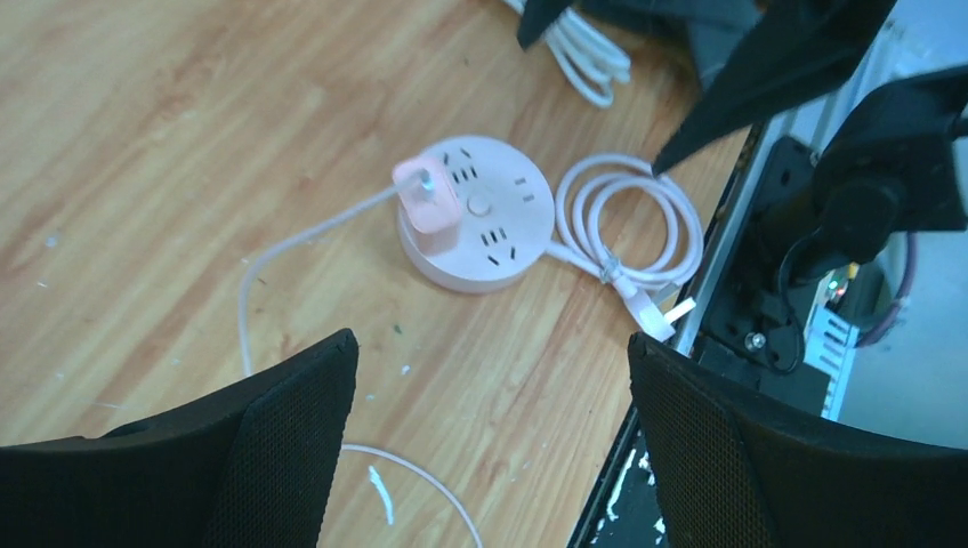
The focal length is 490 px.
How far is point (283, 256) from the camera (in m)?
0.309
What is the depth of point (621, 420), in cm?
32.0
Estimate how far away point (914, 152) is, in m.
0.243
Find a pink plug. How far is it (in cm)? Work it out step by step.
Position in the image: (428, 196)
Edges: (416, 158), (446, 250)
Size in pixels = sqrt((446 - 416)^2 + (250 - 158)^2) = 97 px
Physical size ≈ 5.5 cm
Depth = focal length * physical size / size in pixels = 490 * 5.5 / 97 = 27.8 cm
